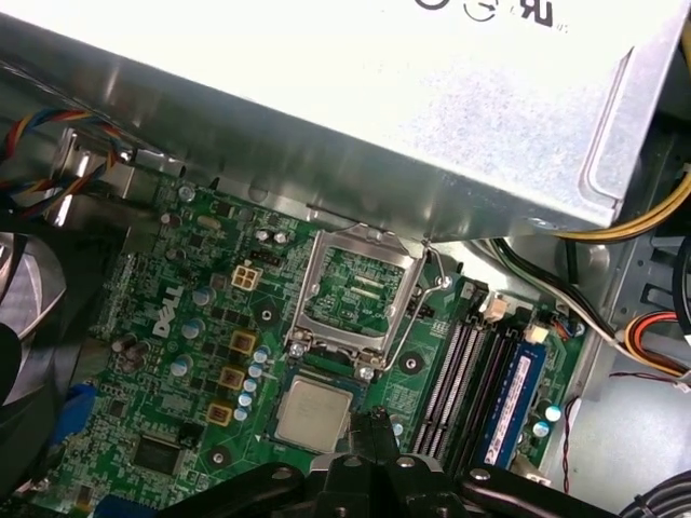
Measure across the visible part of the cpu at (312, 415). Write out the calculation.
Physical size ≈ 3.4 cm
Edges: (302, 447), (324, 383)
Size in pixels = √((324 − 302)² + (447 − 383)²) = 68 px
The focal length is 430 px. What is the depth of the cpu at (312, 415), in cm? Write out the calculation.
Distance = focal length × physical size / size in pixels = 430 × 3.4 / 68 = 21.5 cm
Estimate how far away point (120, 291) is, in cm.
20.8
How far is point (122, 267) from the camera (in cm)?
20.7
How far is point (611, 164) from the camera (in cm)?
7.0
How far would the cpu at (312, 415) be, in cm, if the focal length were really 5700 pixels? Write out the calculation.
Distance = focal length × physical size / size in pixels = 5700 × 3.4 / 68 = 285.0 cm
